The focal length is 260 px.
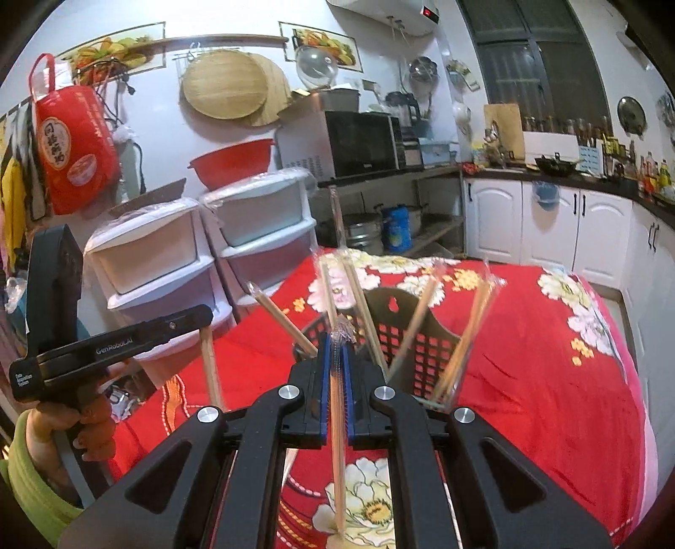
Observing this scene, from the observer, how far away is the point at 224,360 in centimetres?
43.1

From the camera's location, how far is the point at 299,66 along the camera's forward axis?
3.188 ft

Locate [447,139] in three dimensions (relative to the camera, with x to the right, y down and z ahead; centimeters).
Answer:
(86.3, -105.9, 165.2)

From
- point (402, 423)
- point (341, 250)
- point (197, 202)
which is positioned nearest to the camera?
point (402, 423)

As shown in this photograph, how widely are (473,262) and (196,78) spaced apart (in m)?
1.155

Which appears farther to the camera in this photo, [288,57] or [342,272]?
[288,57]

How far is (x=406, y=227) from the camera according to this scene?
114.2 cm

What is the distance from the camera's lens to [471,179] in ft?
4.790

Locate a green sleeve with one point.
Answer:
(28,485)

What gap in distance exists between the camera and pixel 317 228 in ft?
3.474

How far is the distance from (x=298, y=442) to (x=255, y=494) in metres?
0.027

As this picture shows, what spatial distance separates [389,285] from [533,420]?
0.397 m

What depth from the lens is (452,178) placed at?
154.4 centimetres

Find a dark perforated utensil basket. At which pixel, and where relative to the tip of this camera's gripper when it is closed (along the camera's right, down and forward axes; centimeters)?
[405,334], offset (7.3, 2.3, 13.1)

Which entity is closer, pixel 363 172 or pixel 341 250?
pixel 341 250

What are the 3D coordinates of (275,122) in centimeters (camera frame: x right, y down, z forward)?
(-26.5, -69.4, 98.8)

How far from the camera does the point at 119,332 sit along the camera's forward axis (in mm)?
105

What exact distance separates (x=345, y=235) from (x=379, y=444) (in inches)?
36.03

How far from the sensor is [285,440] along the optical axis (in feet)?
0.216
